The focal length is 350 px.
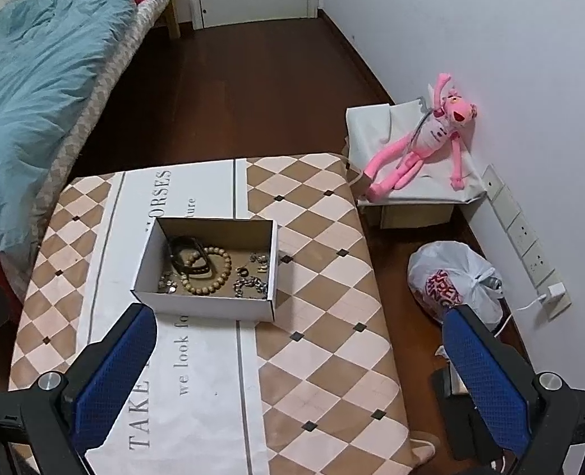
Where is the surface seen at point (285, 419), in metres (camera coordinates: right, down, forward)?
(-0.010, 0.222, 0.380)

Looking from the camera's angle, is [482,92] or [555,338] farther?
[482,92]

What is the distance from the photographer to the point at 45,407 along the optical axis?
57 mm

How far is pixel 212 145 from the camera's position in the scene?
136.1cm

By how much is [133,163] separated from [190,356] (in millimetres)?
1131

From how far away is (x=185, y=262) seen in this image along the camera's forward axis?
50.8cm

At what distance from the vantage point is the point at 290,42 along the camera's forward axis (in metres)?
1.958

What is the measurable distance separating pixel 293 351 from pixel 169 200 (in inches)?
13.38

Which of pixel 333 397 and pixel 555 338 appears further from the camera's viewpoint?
pixel 555 338

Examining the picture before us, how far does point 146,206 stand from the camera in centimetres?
57.8

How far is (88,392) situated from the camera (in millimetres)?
68

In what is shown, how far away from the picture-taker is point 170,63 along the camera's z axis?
6.059 feet

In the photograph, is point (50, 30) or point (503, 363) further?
point (50, 30)

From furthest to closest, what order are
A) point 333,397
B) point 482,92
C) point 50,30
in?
point 50,30 → point 482,92 → point 333,397

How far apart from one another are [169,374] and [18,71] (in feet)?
3.464

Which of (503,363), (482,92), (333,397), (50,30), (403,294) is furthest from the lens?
(50,30)

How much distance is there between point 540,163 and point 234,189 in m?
0.674

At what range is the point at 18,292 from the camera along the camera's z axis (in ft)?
1.854

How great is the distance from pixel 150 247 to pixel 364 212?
2.335 ft

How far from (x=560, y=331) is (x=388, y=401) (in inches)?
21.96

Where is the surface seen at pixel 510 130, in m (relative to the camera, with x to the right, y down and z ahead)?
(0.544, -0.257, 0.709)

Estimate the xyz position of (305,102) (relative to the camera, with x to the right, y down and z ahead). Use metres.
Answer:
(0.060, -0.633, 1.540)

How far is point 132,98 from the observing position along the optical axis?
1.617 meters
